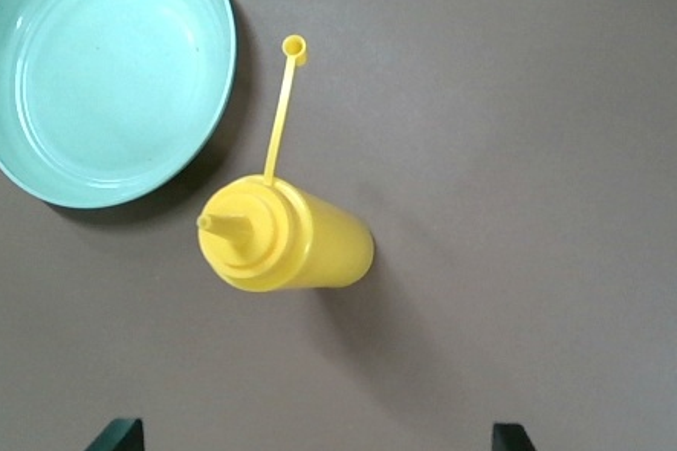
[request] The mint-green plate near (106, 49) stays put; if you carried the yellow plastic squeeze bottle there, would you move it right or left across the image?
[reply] left
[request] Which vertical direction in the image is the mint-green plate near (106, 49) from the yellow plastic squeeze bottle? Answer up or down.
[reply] up
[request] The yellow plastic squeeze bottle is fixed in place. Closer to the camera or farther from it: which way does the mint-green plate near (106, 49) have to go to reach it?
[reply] closer
